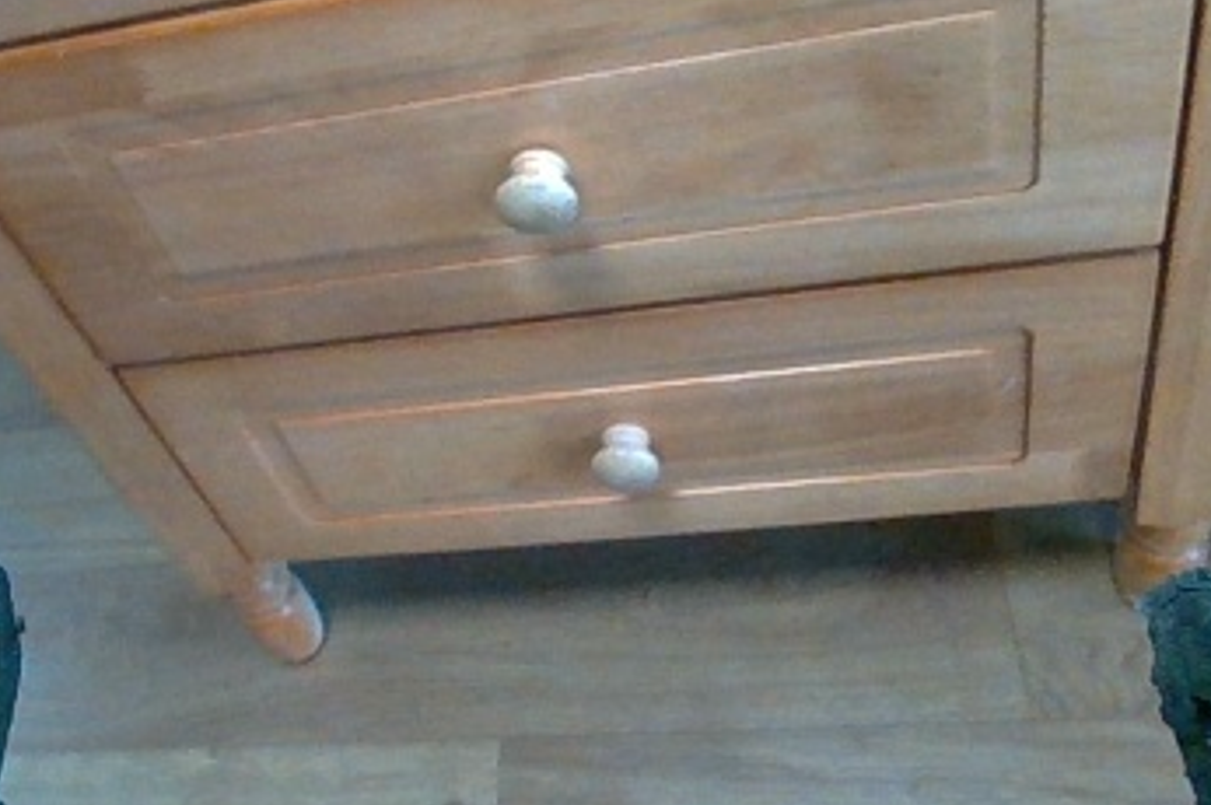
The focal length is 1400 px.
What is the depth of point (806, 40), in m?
0.389
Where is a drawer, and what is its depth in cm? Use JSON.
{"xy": [911, 78], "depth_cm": 39.6}
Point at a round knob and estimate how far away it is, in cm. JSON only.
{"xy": [537, 201], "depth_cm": 41.8}
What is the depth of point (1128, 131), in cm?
40.2
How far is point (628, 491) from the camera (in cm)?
54.4
